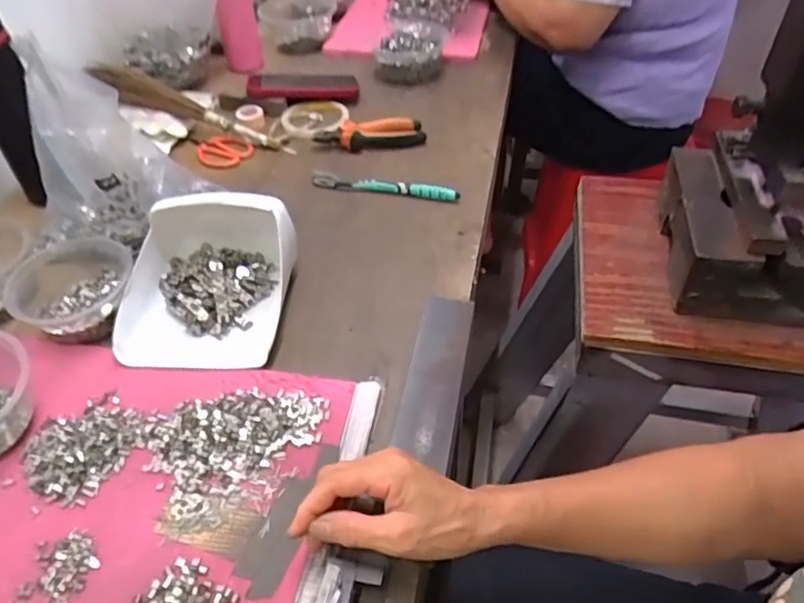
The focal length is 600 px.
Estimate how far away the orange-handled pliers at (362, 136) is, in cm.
84.2
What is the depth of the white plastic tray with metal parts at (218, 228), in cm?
58.2
